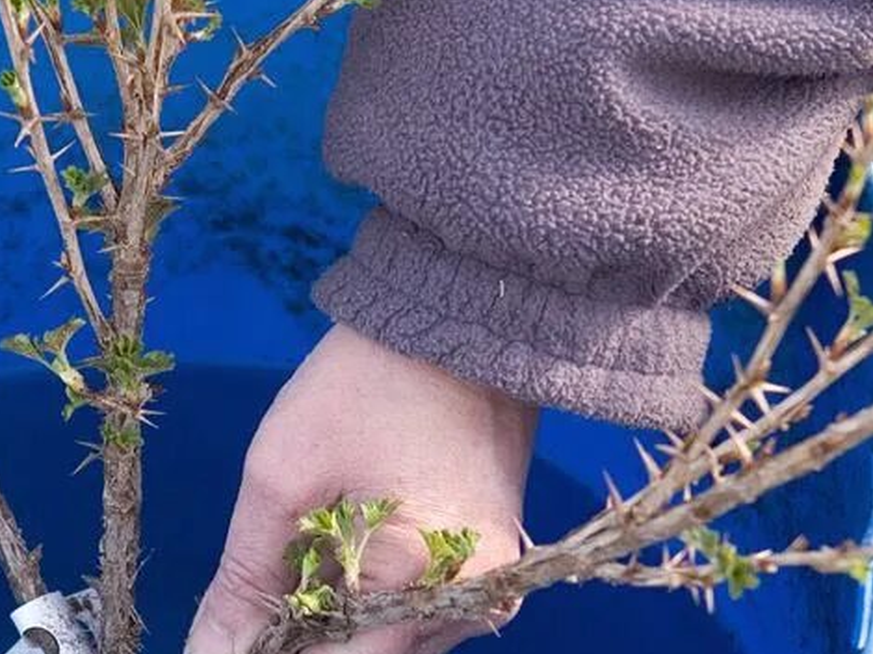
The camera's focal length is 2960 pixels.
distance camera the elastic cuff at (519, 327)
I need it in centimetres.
79.1cm
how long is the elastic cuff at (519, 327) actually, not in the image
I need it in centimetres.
10.5cm
